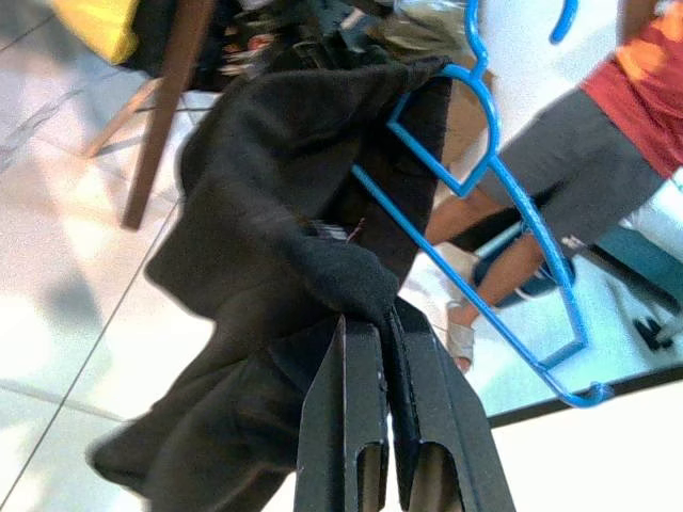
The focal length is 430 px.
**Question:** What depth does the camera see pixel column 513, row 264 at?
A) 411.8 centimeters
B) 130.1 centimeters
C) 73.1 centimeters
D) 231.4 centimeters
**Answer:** B)

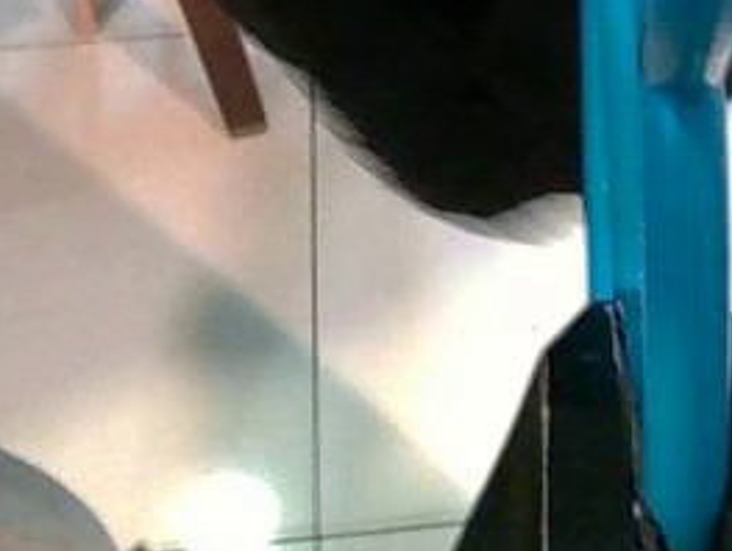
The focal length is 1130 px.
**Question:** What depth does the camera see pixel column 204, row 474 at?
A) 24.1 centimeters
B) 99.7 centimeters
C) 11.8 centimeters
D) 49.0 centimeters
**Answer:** B)

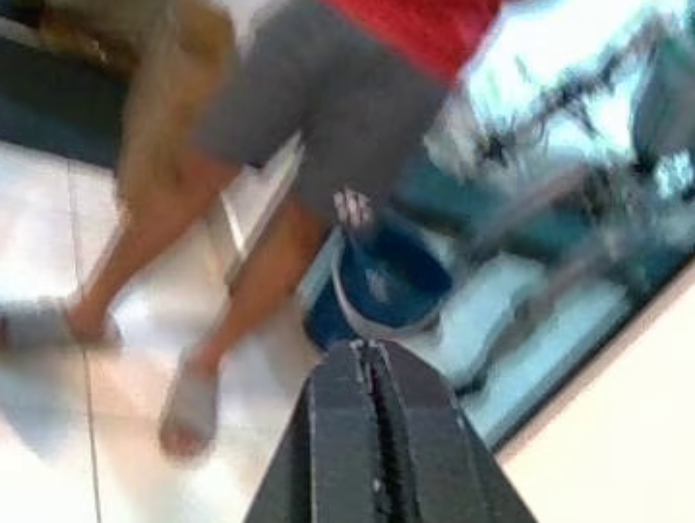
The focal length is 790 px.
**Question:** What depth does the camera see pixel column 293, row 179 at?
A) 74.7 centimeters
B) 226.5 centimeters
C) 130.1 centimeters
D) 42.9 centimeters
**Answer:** C)

